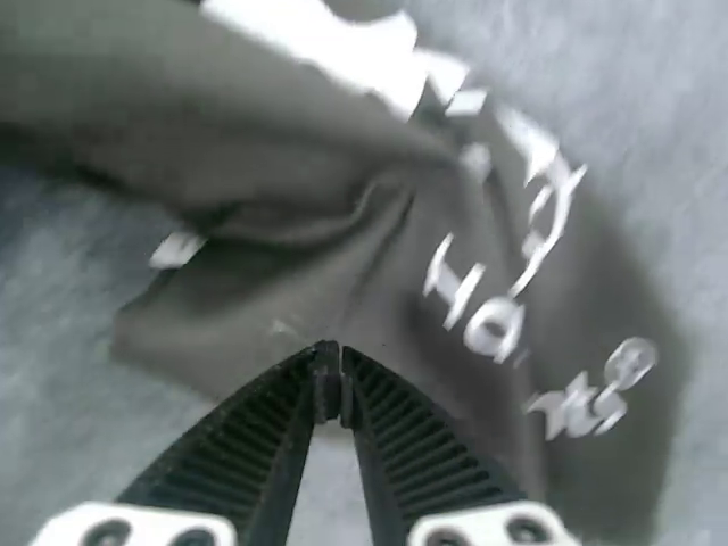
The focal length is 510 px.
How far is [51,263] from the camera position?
0.546 ft

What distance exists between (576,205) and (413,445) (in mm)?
118

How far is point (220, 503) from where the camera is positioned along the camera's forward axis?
0.08 meters

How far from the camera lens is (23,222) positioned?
0.16 meters

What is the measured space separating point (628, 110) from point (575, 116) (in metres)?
0.02

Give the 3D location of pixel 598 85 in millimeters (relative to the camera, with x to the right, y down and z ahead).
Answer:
(76, -64, 174)

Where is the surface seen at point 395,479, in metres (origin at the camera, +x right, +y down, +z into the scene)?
(0.003, 0.035, 0.088)

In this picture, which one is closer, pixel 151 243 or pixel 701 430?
pixel 151 243

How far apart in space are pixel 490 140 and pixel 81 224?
13.3 cm

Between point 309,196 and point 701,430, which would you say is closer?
point 309,196

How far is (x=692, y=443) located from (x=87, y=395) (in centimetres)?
22.5

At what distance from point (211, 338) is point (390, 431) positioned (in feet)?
0.26

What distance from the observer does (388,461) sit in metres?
0.09

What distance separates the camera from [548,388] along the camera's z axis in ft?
0.61

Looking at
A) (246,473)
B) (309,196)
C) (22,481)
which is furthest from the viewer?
(22,481)

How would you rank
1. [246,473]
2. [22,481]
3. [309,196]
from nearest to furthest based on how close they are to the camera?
[246,473], [309,196], [22,481]

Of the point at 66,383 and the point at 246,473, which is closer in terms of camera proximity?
the point at 246,473

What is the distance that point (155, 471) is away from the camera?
8.4cm

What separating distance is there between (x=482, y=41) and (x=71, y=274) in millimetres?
154

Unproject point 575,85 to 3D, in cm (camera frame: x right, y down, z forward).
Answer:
(6.7, -6.3, 17.3)

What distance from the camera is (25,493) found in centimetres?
17.9

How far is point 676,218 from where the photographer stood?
7.26 inches

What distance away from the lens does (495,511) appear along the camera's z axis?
0.253 ft
